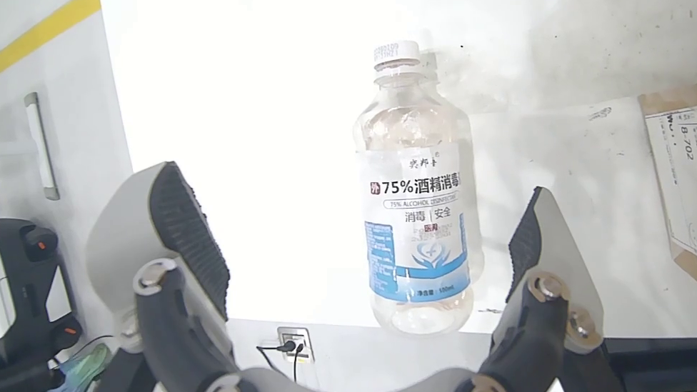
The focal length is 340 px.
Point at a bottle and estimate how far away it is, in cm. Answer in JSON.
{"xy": [412, 138], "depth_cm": 19.1}
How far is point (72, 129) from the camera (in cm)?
131.7
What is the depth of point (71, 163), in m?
1.350
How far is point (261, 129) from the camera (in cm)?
29.5
